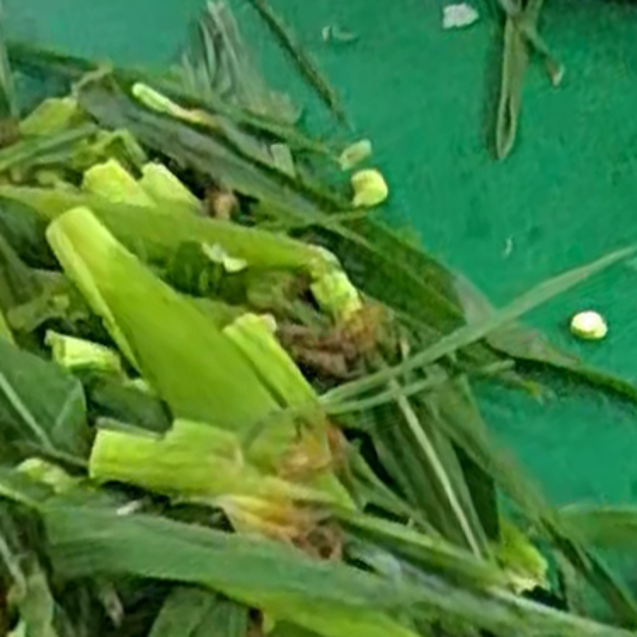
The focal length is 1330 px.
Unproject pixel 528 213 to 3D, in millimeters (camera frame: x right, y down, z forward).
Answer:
(124, -62, 775)

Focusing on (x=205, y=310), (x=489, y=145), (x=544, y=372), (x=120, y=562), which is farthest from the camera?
(x=489, y=145)

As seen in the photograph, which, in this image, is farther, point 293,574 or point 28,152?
point 28,152

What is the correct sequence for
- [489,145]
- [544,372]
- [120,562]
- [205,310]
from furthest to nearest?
[489,145]
[544,372]
[205,310]
[120,562]

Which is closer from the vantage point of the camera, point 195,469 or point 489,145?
point 195,469

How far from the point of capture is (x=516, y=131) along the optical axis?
2.696ft

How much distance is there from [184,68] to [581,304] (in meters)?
0.28

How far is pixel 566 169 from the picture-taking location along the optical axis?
0.81 m

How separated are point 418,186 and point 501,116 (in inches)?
3.68

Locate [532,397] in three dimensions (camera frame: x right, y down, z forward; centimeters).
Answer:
(11.0, 4.0, 68.2)

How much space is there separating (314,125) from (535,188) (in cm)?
14.0

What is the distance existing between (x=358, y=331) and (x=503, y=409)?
0.339 feet

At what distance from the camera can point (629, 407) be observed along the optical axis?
69.8 centimetres

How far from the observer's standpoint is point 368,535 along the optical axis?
1.715 ft

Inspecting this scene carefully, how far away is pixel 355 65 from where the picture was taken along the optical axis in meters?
0.89

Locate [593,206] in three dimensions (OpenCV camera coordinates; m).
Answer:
(0.164, -0.067, 0.786)

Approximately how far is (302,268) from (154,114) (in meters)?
0.18

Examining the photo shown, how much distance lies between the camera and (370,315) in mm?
626

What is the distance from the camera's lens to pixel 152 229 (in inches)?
26.32

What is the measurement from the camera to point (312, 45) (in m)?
0.87

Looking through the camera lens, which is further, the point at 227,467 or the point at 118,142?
the point at 118,142

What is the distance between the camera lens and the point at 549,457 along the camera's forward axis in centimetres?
66.8

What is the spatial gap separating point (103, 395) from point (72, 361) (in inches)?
0.80
